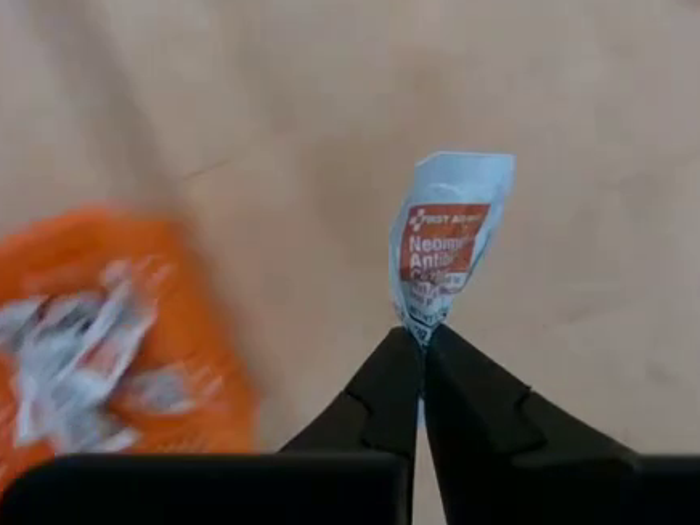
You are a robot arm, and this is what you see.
Operator: Estimate how far from the lens the spot at (529, 137) is. I need it in mm. Tell me briefly.
Robot: Looks like 182 mm.
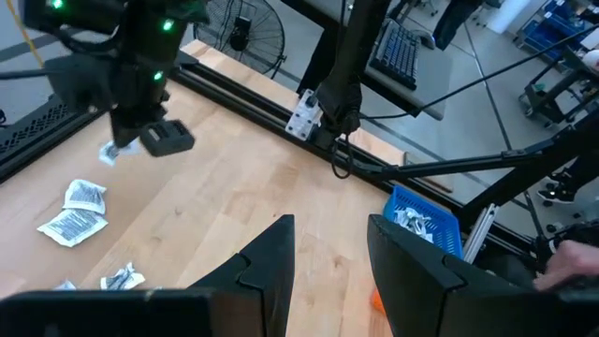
Operator: Estimate how far from the lens the spot at (426, 207) is. I need it in mm. Tell me briefly.
Robot: Looks like 619 mm.
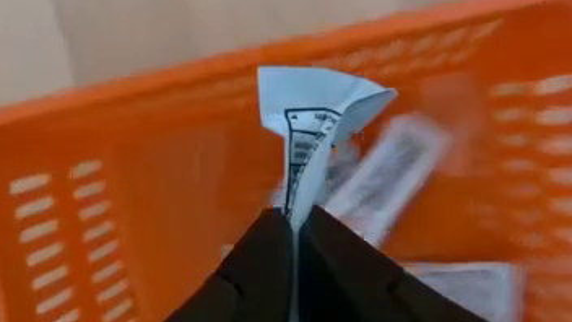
Operator: Estimate how far from the lens the spot at (39, 62) is. I need it in mm. Tell me briefly.
Robot: Looks like 184 mm.
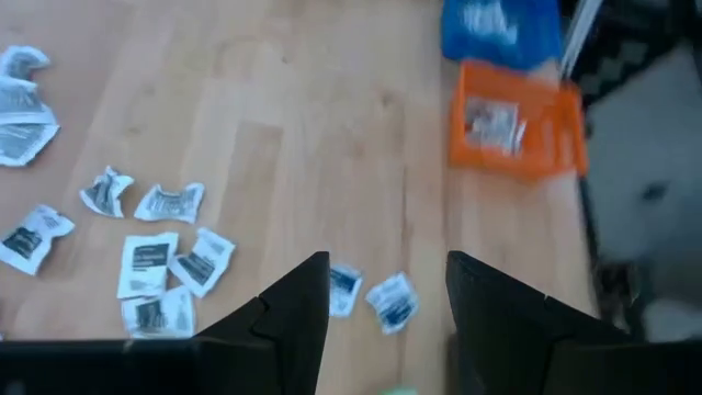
Operator: Estimate how far from the lens the spot at (92, 210) is. I need it in mm. Tell me briefly.
Robot: Looks like 324 mm.
